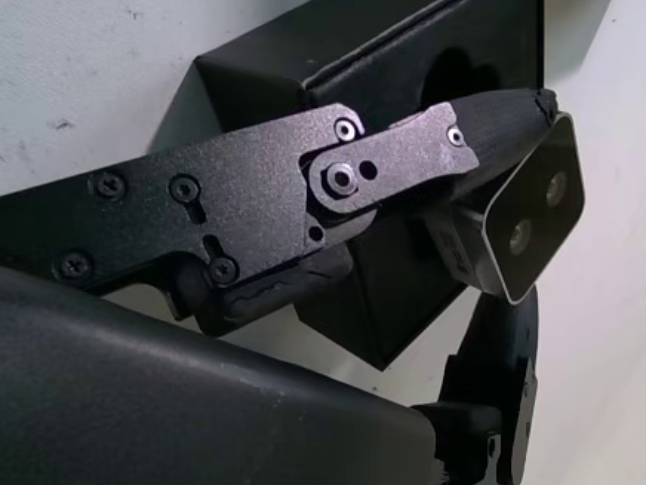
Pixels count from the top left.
- deeper object, the surface at x=294, y=281 vs the box seen at x=391, y=48: box seen at x=391, y=48
- the surface at x=94, y=384 distance from the box seen at x=391, y=48 (cm): 9
- deeper of the surface at x=225, y=387 and the surface at x=137, y=89: surface at x=137, y=89
- spatial distance the surface at x=225, y=387 to the surface at x=39, y=199 (cm): 3
- farther object (the surface at x=39, y=199 | the surface at x=545, y=432): surface at x=545, y=432
- the surface at x=94, y=384 depth (from camera) (cm): 6
- the surface at x=208, y=66 z distance from camera (cm): 13
- line length the surface at x=294, y=281 to the surface at x=208, y=66 (cm): 7
